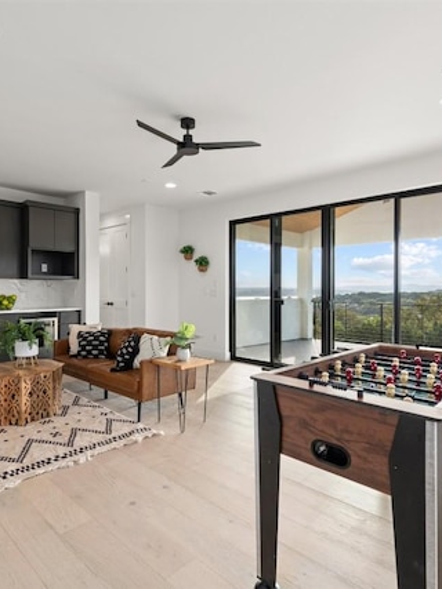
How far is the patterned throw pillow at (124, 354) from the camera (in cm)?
394.3
